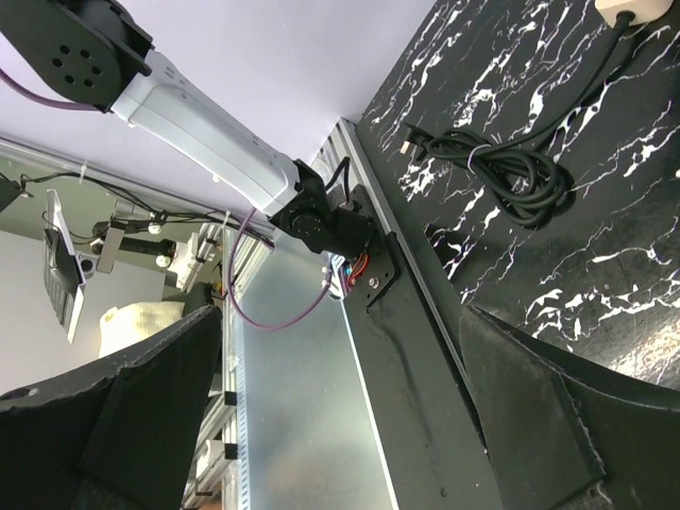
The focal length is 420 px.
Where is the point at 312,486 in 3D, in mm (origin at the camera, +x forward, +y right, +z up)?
(533, -40, -292)

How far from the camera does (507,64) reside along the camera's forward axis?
45.0 cm

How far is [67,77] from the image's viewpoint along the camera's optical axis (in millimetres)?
333

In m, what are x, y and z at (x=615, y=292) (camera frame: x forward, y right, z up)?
(0.294, 0.194, -0.024)

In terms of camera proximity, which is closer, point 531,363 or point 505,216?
point 531,363

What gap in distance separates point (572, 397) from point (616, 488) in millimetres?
15

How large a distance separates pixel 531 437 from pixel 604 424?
0.094 ft

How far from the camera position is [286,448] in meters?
0.614

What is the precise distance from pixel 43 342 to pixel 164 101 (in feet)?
6.886

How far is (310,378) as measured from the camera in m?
0.610

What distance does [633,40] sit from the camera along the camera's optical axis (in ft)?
1.099

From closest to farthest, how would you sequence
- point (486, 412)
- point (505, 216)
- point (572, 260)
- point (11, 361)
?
1. point (486, 412)
2. point (572, 260)
3. point (505, 216)
4. point (11, 361)

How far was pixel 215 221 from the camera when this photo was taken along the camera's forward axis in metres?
0.860

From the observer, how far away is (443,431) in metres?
0.383

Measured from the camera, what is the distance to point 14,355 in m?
1.837

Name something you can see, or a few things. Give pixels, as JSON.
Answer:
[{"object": "coiled black cable", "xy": [510, 160]}]

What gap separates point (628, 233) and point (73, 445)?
13.52 inches

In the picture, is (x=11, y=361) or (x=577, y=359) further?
(x=11, y=361)
